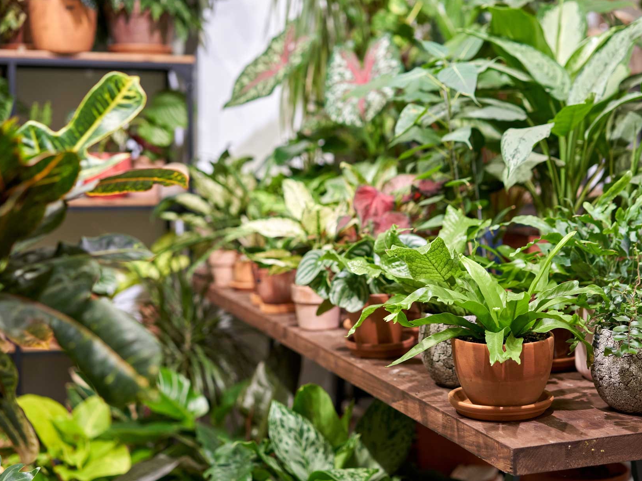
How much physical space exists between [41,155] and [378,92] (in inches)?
60.0

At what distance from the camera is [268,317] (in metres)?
2.05

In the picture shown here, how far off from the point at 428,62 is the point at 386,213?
363 millimetres

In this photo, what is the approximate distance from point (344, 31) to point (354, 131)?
0.54 meters

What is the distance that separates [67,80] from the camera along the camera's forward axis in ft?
10.1

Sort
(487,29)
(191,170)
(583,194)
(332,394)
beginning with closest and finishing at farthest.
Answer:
(583,194)
(487,29)
(191,170)
(332,394)

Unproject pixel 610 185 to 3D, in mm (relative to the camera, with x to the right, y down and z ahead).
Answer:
(635, -121, 1519)

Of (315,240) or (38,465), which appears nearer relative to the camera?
(315,240)

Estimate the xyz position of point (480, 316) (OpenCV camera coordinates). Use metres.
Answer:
(0.25, 0.12, 1.11)

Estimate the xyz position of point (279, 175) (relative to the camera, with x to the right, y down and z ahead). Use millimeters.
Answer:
(-143, -226, 2446)

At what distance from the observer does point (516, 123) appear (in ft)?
5.64

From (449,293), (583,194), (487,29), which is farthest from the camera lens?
(487,29)

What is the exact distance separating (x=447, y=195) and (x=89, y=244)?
104 centimetres

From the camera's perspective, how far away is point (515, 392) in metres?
1.10

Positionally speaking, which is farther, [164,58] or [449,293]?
[164,58]

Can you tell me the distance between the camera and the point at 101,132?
973 mm

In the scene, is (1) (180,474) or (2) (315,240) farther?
(1) (180,474)

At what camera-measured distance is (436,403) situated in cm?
124

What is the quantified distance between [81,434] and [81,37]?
58.0 inches

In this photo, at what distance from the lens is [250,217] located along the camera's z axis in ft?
7.68

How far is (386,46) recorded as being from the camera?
2261 mm

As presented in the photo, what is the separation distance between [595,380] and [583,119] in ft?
1.92

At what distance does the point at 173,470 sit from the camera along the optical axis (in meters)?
2.27
